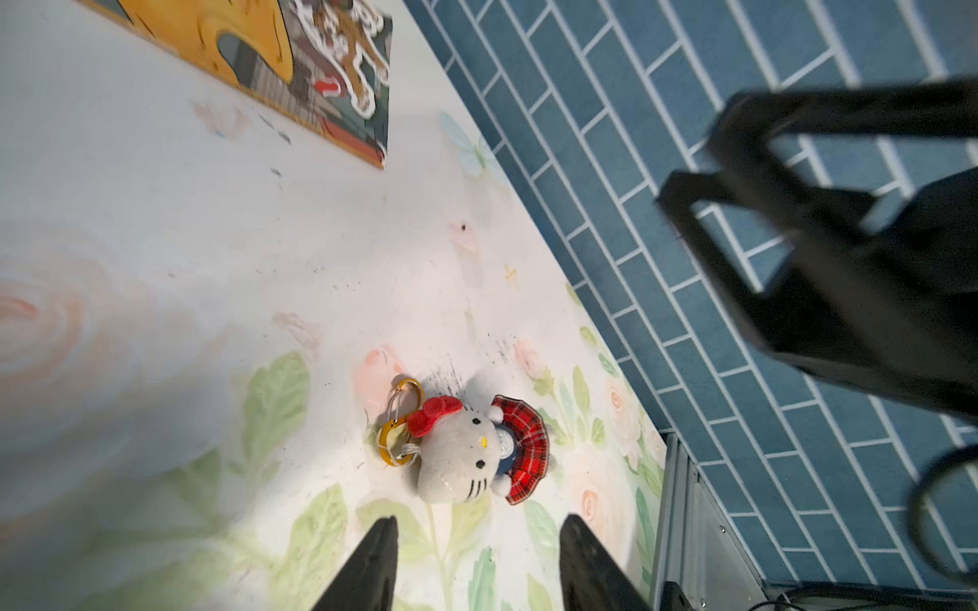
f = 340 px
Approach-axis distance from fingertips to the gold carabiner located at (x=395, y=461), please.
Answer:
8.1 centimetres
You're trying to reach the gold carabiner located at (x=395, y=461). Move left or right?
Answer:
left
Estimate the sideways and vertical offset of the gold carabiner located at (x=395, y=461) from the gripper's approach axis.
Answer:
left 4.7 centimetres, down 6.5 centimetres
